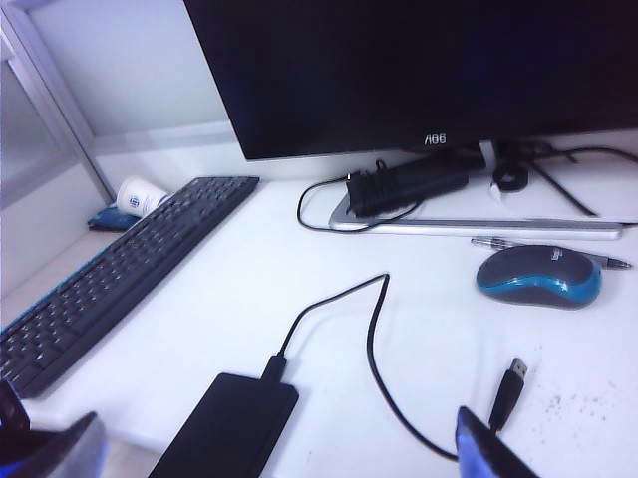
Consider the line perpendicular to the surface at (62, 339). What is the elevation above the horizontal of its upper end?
87 degrees.
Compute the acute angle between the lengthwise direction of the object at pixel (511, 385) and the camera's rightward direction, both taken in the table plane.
52 degrees.
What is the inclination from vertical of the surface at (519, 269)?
70 degrees.
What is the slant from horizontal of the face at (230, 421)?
1 degree.
